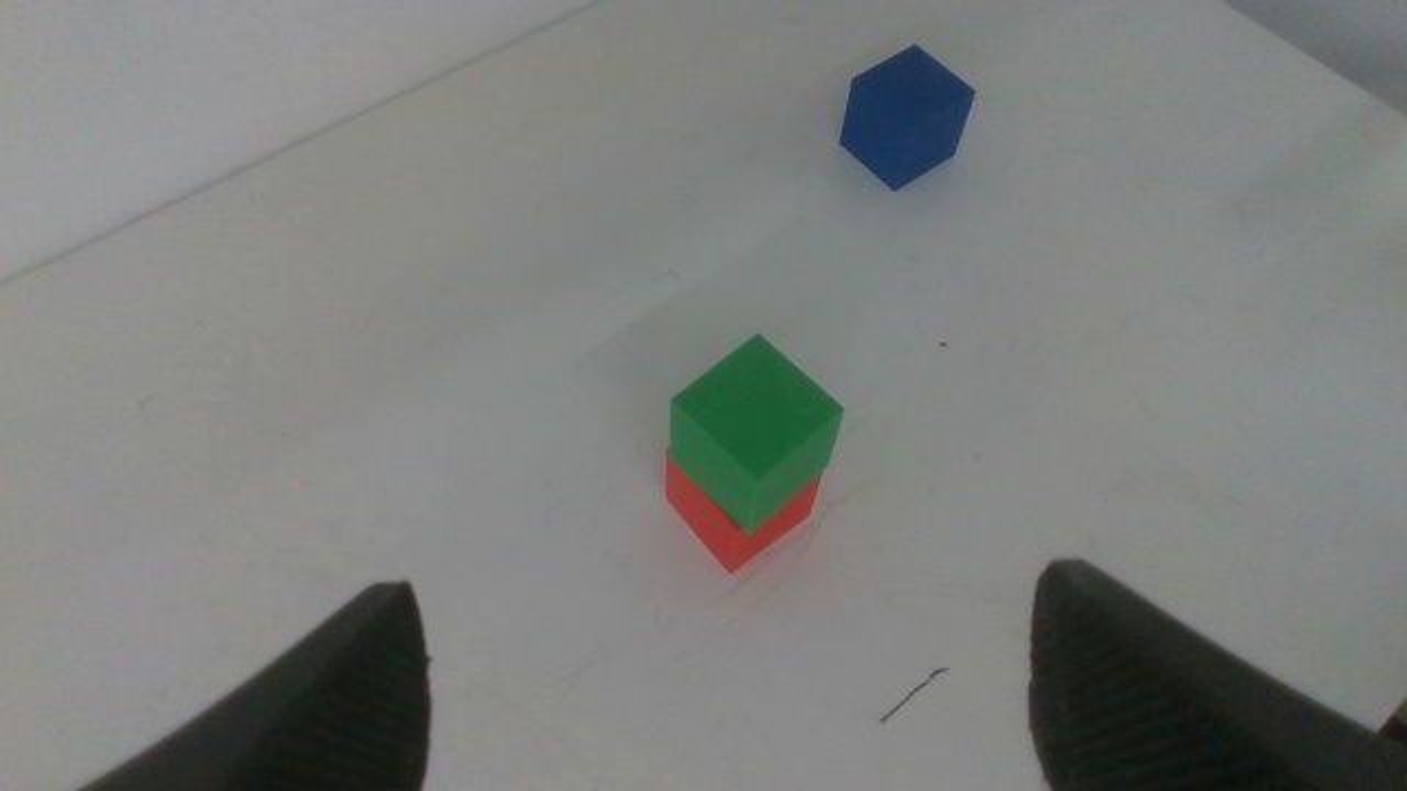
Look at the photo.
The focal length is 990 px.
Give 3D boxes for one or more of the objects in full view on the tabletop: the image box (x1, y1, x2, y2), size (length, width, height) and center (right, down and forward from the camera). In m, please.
blue cube: [840, 46, 976, 191]; [0.057, 0.056, 0.051]; [0.121, -0.162, 0.600] m

